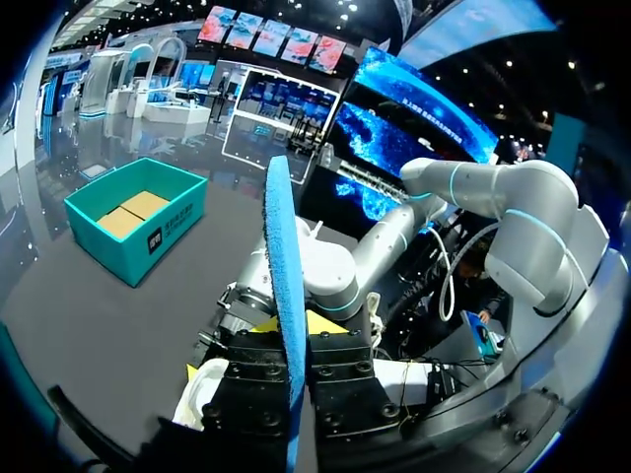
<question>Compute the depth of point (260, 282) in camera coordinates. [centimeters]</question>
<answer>33.8</answer>
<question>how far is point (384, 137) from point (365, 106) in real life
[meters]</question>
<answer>0.382</answer>
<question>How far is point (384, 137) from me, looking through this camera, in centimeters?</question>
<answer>193.3</answer>
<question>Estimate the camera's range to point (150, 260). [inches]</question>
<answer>15.5</answer>
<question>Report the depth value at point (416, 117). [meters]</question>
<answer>1.709</answer>
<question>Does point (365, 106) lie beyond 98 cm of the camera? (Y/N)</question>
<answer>Y.</answer>
